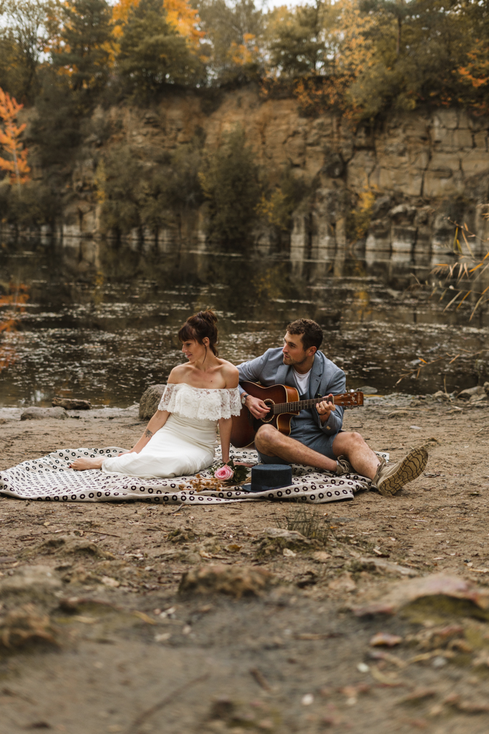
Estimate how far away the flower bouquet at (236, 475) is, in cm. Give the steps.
Edge pixels: (216, 478), (243, 463)
Physical span ≈ 25.4 cm
Apparent span = √((243 − 216)² + (478 − 463)²) = 31 px
Focal length ≈ 630 px
Distance from the camera = focal length × physical span / apparent span = 630 × 25.4 / 31 = 516.2 cm
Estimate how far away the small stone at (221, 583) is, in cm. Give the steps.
Edge pixels: (181, 577), (275, 583)
Physical span ≈ 35.6 cm
Apparent span = √((275 − 181)² + (583 − 577)²) = 94 px
Distance from the camera = focal length × physical span / apparent span = 630 × 35.6 / 94 = 238.6 cm
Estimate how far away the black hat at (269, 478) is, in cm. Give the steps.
Edge pixels: (241, 486), (292, 482)
Physical span ≈ 37.9 cm
Apparent span = √((292 − 241)² + (486 − 482)²) = 51 px
Distance from the camera = focal length × physical span / apparent span = 630 × 37.9 / 51 = 468.2 cm
